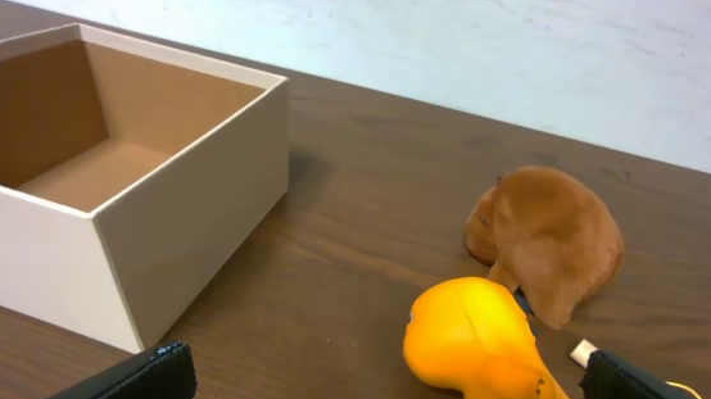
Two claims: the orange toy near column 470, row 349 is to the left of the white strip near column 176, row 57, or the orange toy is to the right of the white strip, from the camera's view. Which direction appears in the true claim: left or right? right
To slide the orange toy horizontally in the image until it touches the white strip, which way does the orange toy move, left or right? left
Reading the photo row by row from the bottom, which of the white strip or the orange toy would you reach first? the orange toy
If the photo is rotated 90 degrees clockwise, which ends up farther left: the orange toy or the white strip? the orange toy
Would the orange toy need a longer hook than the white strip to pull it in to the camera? no
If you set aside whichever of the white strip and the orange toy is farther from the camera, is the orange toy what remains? yes
